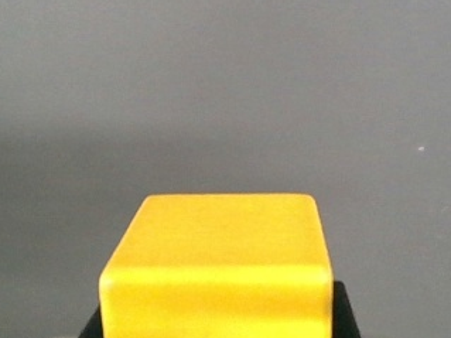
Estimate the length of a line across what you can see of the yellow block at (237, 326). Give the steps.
Actual size: about 4.9 cm
Edge pixels: (105, 328), (330, 326)
Size in pixels = sqrt((330 - 105)^2 + (328 - 326)^2) = 225 px
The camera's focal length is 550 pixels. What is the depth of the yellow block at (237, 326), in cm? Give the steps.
Distance from the camera = focal length * actual size / size in pixels = 550 * 4.9 / 225 = 12.0 cm
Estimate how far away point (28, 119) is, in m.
0.614
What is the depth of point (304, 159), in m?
0.592
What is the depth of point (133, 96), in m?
0.594
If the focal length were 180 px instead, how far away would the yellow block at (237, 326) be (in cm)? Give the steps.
Distance from the camera = focal length * actual size / size in pixels = 180 * 4.9 / 225 = 3.9 cm
